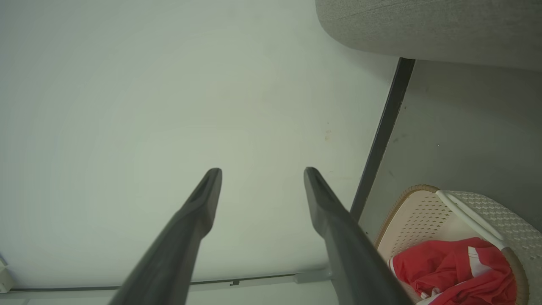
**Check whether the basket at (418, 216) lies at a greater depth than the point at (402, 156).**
no

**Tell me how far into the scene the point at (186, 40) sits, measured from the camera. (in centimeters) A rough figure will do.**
Approximately 44cm.

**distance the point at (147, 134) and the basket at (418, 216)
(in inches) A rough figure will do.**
I get 27in.

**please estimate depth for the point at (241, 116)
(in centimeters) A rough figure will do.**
Around 54cm.

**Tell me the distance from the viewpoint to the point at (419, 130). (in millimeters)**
About 530mm from the camera.

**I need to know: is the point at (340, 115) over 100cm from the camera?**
no

